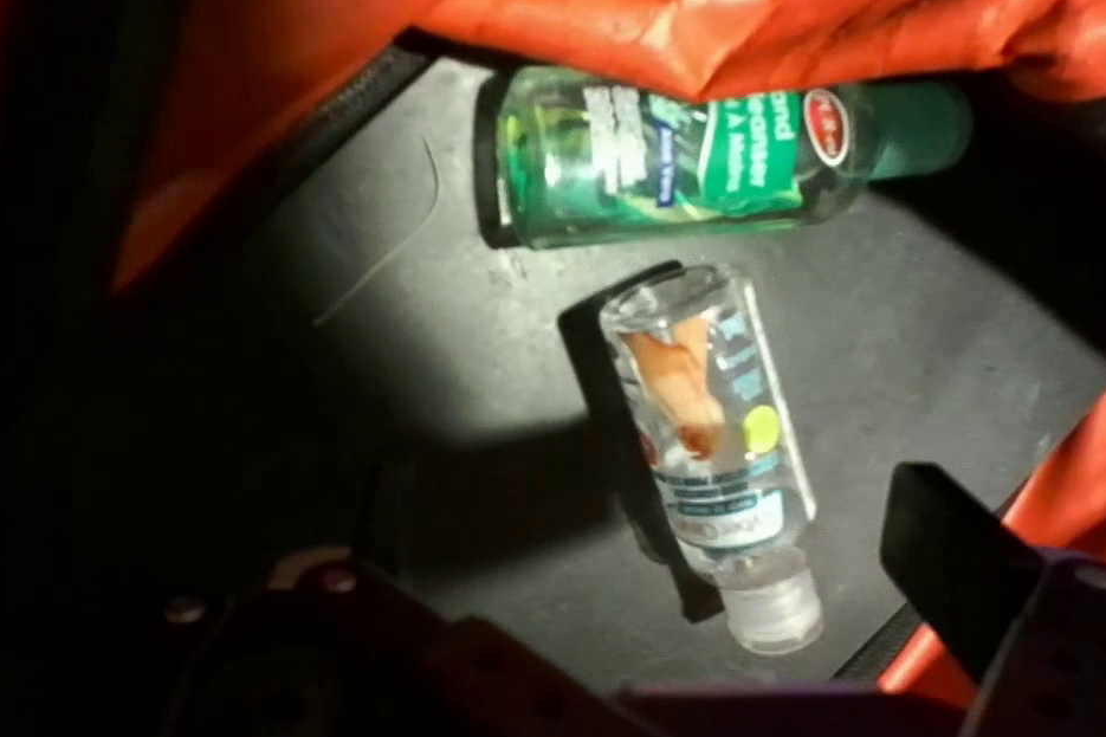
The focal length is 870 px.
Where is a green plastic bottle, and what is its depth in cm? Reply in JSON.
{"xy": [627, 163], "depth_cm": 18.2}
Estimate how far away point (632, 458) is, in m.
0.227
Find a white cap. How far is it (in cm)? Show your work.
Position in the image: (764, 583)
Edges: (726, 615), (815, 587)
Span in pixels = sqrt((815 - 726)**2 + (615 - 587)**2) = 93 px
Physical span ~ 2.3 cm
Distance = focal length * physical span / span in pixels = 870 * 2.3 / 93 = 21.5 cm
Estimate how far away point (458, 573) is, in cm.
21.8
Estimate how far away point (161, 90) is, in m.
0.113
